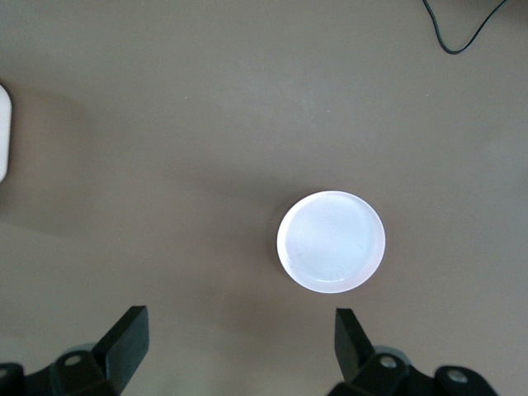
Lateral shift needed to align the end effector with the round pale plate located at column 331, row 237 in metres? Count right as positive. Answer: +0.129
if the hand moves 0.6m straight ahead, does it still fall short of the round pale plate located at column 331, row 237 Answer: no
